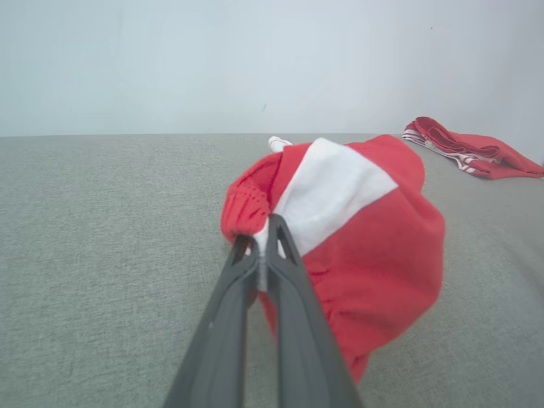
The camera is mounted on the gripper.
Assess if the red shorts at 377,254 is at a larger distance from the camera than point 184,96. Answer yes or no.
No.

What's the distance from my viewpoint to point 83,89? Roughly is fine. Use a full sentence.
Point 83,89 is at a depth of 485 mm.

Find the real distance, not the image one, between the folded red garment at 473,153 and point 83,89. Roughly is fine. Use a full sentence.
The real-world distance between the folded red garment at 473,153 and point 83,89 is approximately 676 mm.

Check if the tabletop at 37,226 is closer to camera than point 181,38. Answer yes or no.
Yes.

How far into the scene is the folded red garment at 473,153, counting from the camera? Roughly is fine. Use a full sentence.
Along the camera's viewing axis, the folded red garment at 473,153 is 448 mm out.

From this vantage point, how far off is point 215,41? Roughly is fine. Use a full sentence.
Point 215,41 is at a depth of 521 mm.

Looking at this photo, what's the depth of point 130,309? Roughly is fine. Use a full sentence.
Point 130,309 appears at a camera distance of 170 mm.

